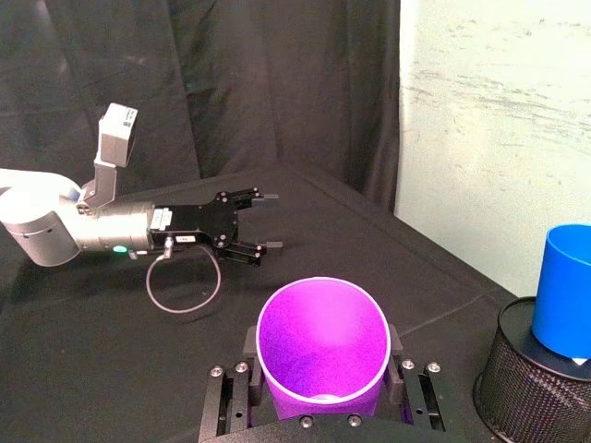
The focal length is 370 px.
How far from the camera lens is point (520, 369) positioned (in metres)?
0.267

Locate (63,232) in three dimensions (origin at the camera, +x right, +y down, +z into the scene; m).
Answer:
(-0.252, 0.011, 0.393)

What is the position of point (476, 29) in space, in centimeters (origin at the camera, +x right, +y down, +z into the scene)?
(35.7, -38.1, 71.0)

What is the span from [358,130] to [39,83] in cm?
69.0

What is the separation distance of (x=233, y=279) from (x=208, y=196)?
0.980 ft

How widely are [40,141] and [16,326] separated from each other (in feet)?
1.282

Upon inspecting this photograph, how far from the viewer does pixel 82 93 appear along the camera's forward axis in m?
0.678

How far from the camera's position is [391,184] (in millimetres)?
1028

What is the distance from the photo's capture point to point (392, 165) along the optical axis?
1007 millimetres

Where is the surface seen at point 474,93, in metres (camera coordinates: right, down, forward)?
(0.372, -0.267, 0.748)

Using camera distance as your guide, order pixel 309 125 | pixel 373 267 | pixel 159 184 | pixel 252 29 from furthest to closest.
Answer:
pixel 309 125
pixel 159 184
pixel 252 29
pixel 373 267

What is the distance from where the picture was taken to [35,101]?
65.4cm

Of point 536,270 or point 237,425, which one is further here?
point 536,270

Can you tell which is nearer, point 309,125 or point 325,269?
point 325,269

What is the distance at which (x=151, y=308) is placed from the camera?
46.5 cm

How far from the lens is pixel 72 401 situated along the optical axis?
35.4 centimetres

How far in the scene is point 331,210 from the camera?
2.220 feet

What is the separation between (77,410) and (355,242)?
0.413m

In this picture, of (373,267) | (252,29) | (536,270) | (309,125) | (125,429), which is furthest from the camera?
(309,125)

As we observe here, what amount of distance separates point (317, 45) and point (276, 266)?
21.38 inches

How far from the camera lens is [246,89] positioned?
806mm

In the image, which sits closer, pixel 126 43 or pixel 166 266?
pixel 166 266

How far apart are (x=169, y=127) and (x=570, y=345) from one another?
29.36 inches
